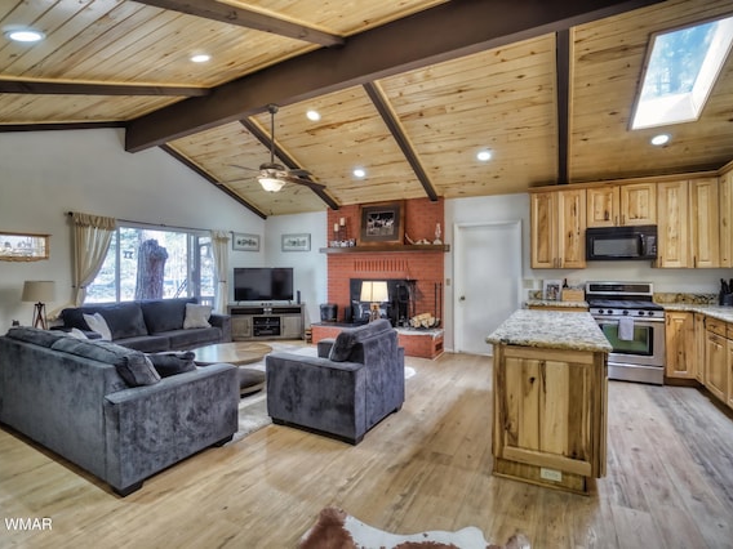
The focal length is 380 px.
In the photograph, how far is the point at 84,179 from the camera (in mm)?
5306

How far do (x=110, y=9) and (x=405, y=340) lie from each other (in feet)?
16.8

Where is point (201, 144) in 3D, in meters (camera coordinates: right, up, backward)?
(-2.64, 2.08, -6.11)

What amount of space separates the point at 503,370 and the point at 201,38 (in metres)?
3.54

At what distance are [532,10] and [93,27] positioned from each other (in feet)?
10.4

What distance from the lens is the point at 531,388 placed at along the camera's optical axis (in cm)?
251

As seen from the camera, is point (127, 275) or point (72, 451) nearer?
point (72, 451)

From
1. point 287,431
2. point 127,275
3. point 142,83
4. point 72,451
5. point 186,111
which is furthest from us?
point 127,275

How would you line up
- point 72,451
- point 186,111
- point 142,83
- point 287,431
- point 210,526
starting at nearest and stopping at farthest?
point 210,526, point 72,451, point 287,431, point 142,83, point 186,111

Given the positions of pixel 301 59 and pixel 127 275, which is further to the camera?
pixel 127 275

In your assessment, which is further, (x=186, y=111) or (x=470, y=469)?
(x=186, y=111)

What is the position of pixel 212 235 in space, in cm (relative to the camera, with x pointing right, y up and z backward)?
(-289, 74, -713)

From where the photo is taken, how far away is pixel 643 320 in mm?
4468

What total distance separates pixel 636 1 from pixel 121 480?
453 cm

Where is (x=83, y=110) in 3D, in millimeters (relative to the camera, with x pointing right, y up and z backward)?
(-3424, 1988, -4585)

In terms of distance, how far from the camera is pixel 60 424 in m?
2.74

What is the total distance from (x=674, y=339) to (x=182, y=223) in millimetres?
7286

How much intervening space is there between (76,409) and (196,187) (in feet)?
16.7

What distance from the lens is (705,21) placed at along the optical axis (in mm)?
3018

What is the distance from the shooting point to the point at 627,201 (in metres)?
4.87

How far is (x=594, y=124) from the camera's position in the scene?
4261 mm

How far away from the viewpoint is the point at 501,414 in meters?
2.60

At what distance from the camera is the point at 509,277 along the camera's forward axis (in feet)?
19.7
